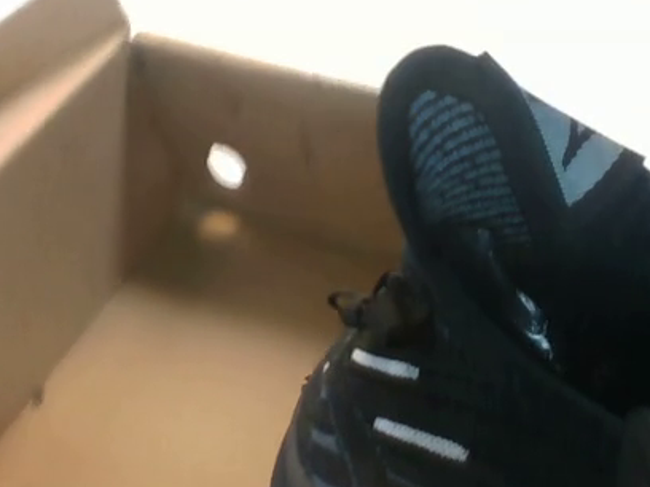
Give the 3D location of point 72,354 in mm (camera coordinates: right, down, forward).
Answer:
(-144, 63, 558)

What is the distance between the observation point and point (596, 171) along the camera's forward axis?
19.7 cm

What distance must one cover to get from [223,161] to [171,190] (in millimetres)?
46

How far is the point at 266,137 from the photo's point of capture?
540 mm

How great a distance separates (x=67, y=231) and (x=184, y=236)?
0.284 ft

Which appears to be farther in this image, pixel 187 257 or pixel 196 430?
pixel 187 257

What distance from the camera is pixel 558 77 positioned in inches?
25.40

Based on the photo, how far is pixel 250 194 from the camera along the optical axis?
593 millimetres

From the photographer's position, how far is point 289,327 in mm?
545

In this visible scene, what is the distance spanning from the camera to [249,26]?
0.736 metres

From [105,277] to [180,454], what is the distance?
4.99 inches

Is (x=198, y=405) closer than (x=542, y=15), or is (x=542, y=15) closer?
(x=198, y=405)

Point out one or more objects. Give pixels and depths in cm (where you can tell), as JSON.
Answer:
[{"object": "shoe", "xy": [504, 403]}, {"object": "box floor", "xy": [107, 419], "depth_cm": 52.4}]

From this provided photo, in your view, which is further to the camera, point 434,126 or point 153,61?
point 153,61

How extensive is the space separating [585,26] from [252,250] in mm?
287

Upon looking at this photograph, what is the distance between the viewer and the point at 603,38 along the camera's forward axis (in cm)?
66.2

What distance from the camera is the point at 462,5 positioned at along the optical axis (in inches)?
28.07

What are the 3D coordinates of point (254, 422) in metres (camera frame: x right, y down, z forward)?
(-0.037, 0.094, 0.507)
